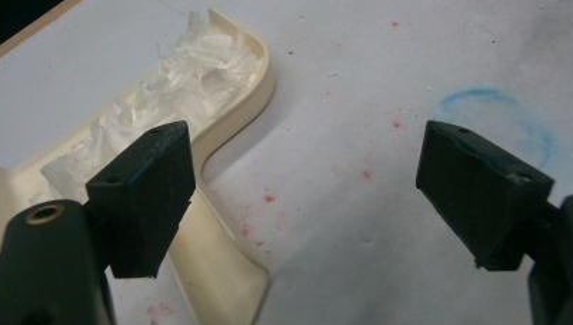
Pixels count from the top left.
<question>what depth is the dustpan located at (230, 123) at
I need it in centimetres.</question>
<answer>16.2 cm.</answer>
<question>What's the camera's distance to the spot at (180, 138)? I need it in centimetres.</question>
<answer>9.7 cm.</answer>
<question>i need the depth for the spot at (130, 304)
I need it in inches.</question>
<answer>5.4 in.</answer>
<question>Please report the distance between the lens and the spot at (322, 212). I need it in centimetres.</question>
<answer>13.5 cm.</answer>
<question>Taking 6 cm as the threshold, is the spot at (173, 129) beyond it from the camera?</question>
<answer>Yes.</answer>
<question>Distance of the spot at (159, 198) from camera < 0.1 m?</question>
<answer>Yes.</answer>
